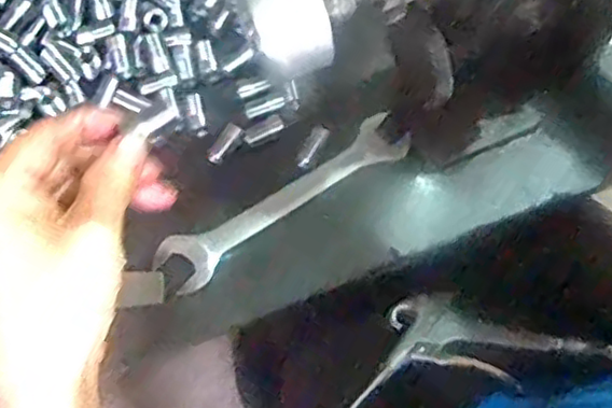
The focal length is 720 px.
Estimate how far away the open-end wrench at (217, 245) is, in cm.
45.9
